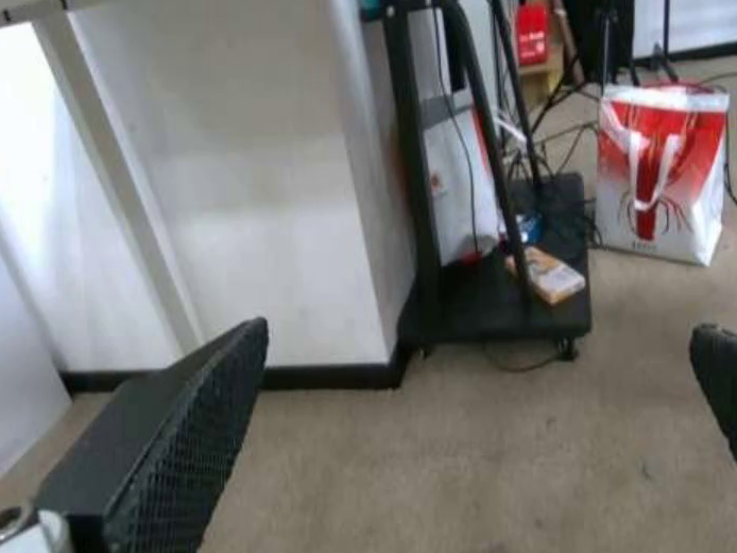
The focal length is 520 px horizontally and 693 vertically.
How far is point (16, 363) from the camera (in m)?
1.16
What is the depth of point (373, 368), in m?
1.09
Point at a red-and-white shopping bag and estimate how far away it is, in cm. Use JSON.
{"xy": [663, 132], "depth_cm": 116.1}
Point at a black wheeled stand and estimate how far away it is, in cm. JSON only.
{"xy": [461, 301], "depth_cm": 114.4}
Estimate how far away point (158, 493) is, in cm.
7.5
